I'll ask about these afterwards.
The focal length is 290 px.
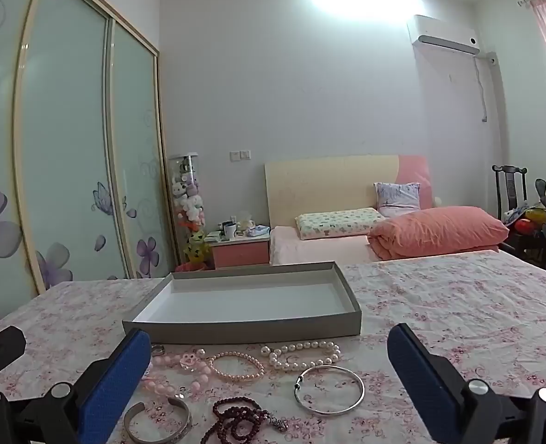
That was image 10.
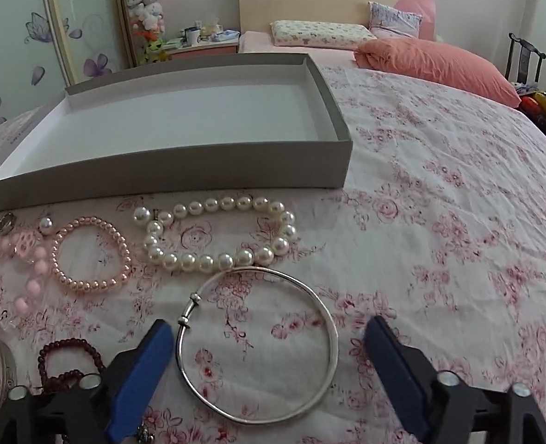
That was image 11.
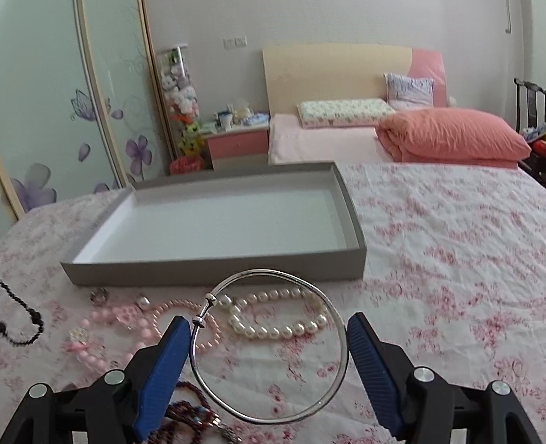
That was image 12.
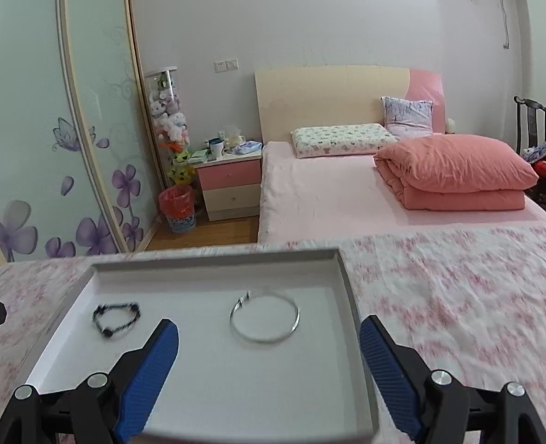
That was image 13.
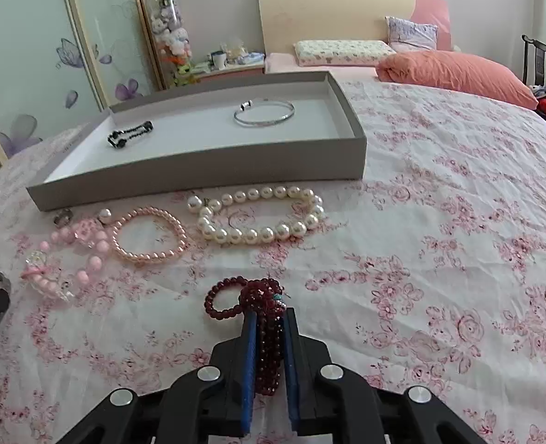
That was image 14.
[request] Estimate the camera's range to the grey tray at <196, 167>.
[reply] 20 centimeters
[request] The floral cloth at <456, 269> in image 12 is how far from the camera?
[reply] 24 centimeters
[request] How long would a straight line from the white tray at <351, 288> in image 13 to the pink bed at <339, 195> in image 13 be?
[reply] 102 centimeters
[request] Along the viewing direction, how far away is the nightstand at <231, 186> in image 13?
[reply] 197 centimeters
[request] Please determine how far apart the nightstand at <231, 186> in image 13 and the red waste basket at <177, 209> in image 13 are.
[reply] 41 centimeters
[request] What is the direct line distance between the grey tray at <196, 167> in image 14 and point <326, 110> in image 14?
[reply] 18 centimeters
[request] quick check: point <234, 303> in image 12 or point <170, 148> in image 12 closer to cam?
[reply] point <234, 303> in image 12
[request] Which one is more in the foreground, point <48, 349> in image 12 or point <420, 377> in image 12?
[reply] point <420, 377> in image 12
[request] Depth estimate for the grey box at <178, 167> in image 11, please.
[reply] 16 centimeters
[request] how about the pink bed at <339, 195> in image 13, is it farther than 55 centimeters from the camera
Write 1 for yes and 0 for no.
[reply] 1
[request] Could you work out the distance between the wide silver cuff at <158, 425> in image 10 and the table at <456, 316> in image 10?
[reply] 40 centimeters
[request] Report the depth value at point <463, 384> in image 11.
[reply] 6 centimeters
